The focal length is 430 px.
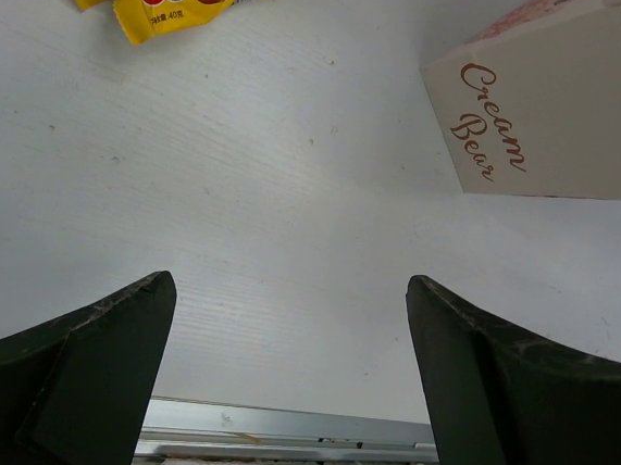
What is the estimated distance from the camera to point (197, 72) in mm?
250

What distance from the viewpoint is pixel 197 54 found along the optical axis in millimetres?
249

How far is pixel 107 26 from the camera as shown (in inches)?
8.89

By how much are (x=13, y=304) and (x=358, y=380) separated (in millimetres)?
240

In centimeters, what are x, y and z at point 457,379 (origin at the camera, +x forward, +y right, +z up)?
(10.1, 3.5, -3.5)

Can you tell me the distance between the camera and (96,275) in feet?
0.79

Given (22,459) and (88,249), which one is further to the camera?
(88,249)

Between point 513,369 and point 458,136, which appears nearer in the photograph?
point 513,369

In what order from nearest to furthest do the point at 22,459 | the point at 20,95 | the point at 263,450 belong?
the point at 22,459, the point at 20,95, the point at 263,450

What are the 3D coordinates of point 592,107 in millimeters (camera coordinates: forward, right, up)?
(238, 157, 70)

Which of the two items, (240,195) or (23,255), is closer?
(23,255)

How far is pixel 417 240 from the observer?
0.34m

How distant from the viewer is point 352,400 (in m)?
0.34

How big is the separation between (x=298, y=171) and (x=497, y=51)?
0.15 metres

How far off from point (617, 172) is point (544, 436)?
0.24 meters

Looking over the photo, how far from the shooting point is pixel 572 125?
0.25 meters

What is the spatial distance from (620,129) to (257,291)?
232 millimetres

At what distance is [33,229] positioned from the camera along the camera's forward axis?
0.22 metres

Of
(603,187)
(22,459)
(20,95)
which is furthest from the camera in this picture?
(603,187)

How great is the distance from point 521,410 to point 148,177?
0.741 ft

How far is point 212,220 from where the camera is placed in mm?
267

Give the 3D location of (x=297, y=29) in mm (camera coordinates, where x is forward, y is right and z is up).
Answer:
(275, -8, 131)
